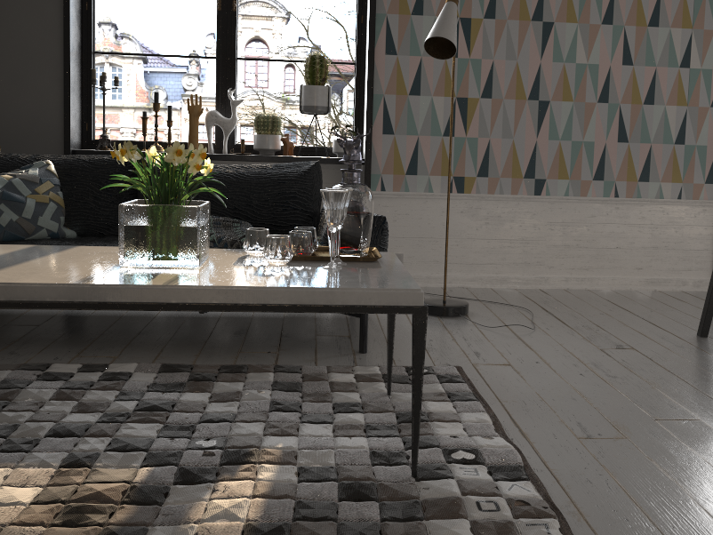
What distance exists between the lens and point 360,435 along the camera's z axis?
235 centimetres

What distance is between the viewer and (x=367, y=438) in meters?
2.33

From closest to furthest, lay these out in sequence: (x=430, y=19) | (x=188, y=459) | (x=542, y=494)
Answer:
(x=542, y=494), (x=188, y=459), (x=430, y=19)

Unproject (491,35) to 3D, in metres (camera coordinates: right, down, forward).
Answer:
(0.83, -1.43, 4.77)

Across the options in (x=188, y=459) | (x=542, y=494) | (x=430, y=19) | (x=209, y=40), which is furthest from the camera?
(x=209, y=40)

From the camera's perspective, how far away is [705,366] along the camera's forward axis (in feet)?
10.6

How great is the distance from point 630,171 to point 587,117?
0.45 m

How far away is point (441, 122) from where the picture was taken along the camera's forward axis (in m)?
4.83

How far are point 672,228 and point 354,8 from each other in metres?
31.7

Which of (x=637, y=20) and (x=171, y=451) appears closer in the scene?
(x=171, y=451)

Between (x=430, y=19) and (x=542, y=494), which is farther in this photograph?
(x=430, y=19)

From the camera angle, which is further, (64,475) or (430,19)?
(430,19)

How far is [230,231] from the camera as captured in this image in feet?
11.2

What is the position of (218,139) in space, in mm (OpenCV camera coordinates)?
(-872, -813, 4968)

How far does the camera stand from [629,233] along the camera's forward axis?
5.00 meters

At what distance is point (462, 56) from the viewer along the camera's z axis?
15.7ft

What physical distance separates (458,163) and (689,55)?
1.63 meters

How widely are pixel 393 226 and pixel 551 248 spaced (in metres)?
1.03

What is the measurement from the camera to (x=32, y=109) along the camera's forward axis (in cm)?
470

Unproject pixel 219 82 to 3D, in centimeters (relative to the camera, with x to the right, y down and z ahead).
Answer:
(-86, -116, 491)

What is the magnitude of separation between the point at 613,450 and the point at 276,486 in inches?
39.6

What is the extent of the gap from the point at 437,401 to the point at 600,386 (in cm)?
69

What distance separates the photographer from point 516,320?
404cm
